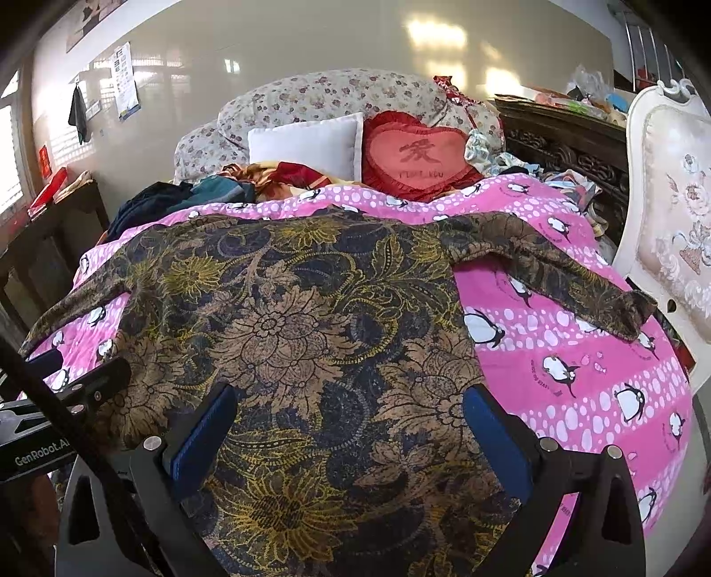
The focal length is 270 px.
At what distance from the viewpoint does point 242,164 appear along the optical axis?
2.688 ft

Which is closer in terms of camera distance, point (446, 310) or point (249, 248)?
point (446, 310)

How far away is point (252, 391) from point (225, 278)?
15.1 cm

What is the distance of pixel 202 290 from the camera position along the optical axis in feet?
0.974

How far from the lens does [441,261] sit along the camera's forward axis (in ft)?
0.939

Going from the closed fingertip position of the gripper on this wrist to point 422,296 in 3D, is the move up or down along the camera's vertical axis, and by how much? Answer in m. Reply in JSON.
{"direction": "up", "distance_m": 0.046}

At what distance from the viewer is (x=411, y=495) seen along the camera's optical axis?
0.145m

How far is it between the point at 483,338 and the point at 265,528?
0.256 metres

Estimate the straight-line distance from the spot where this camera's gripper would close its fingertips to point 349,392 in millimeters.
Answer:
88

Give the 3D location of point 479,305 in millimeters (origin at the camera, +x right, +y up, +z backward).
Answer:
(144, 0, -283)

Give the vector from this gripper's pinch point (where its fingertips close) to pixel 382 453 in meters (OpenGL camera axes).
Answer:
(0.021, -0.068, -0.041)

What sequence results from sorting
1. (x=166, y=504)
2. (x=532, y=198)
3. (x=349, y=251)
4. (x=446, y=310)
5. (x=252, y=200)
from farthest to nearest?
(x=252, y=200), (x=532, y=198), (x=349, y=251), (x=446, y=310), (x=166, y=504)

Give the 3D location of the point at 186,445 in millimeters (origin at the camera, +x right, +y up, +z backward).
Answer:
(-51, -43, -65)

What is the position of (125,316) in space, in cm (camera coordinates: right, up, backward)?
(-26.5, -1.2, -24.0)

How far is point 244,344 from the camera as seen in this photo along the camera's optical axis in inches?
9.87

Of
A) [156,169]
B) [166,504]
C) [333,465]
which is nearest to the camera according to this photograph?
[166,504]

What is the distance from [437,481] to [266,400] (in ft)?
0.484

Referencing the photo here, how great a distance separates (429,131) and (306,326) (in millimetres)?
830

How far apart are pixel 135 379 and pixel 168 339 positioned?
59mm

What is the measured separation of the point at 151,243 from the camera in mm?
348

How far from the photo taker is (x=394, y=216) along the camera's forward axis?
0.519 metres

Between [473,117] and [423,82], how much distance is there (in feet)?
0.744

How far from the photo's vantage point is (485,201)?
1.579 ft

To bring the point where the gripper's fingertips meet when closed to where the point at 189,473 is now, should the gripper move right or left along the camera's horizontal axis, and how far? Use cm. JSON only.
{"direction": "left", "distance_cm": 5.1}

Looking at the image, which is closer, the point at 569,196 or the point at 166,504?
the point at 166,504

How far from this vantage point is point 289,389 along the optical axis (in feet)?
0.706

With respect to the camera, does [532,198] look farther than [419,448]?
Yes
